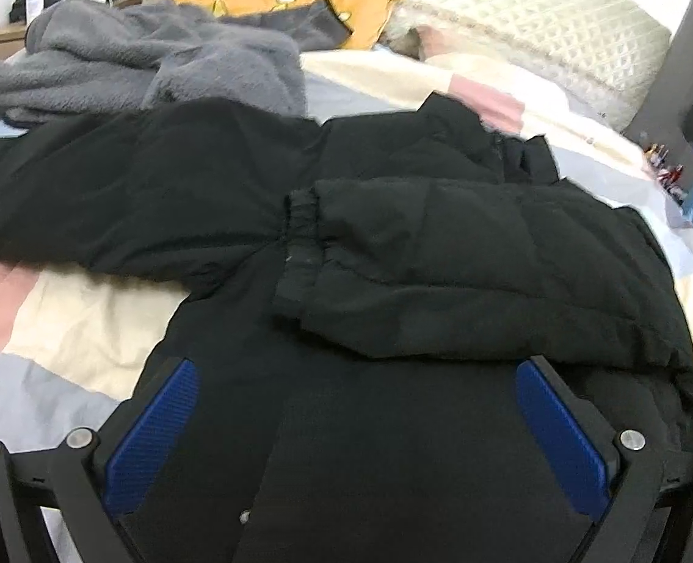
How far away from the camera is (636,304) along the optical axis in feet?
0.841

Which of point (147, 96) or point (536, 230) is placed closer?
point (536, 230)

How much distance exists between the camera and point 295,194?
0.286 m

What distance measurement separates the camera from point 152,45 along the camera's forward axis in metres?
0.400

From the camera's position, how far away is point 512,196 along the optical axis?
0.310m

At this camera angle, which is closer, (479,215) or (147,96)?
(479,215)

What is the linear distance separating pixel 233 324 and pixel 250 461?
0.100 meters

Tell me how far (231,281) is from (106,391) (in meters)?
0.125

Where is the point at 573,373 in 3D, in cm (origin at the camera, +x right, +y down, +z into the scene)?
(17.4, 7.5, 24.7)

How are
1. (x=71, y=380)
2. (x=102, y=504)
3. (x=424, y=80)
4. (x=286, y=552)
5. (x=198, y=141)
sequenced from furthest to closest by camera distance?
(x=424, y=80)
(x=198, y=141)
(x=71, y=380)
(x=286, y=552)
(x=102, y=504)

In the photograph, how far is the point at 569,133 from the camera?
2.265 ft

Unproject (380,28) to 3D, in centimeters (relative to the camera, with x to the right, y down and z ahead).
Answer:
(7.9, -61.1, 76.1)

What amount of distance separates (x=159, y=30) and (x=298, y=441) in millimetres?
656

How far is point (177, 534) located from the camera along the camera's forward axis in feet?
0.453

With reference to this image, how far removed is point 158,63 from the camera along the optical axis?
0.402 meters

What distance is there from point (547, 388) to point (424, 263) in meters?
0.166

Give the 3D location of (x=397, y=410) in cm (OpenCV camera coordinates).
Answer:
(3.0, 7.7, 21.3)

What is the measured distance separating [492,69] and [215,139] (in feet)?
2.453

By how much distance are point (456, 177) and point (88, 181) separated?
361mm

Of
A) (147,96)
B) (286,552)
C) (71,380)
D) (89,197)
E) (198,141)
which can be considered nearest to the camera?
(286,552)

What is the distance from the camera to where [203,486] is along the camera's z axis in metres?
0.162

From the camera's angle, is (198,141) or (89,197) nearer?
(89,197)

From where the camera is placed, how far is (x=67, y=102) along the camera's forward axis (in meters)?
0.356
